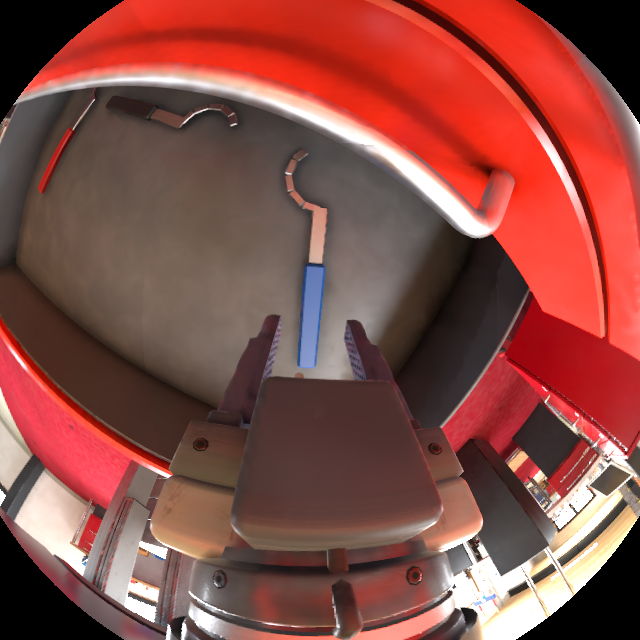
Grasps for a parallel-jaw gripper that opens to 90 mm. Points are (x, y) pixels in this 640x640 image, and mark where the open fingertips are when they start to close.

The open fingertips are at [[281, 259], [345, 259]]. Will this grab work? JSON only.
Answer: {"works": true}

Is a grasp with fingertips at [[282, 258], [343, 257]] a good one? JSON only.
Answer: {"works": true}

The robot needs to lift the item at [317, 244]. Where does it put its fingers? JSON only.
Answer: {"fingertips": [[293, 261], [333, 259]]}

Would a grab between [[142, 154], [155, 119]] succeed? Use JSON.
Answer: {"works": false, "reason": "finger_hits_object"}

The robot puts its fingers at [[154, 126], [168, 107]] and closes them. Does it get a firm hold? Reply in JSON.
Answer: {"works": true}

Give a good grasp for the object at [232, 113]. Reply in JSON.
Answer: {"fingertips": [[148, 129], [166, 101]]}

